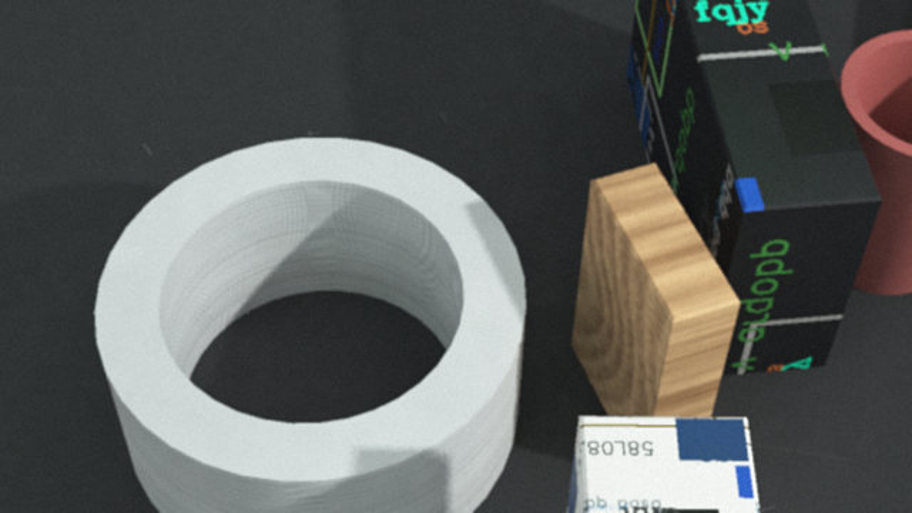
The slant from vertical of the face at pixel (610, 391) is 0 deg.
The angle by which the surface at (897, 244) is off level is 83 deg.
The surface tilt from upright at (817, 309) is 0 deg.
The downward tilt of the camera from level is 51 deg.
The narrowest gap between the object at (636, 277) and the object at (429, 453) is 0.7 inches.
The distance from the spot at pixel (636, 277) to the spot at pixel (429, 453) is 2.5 inches.
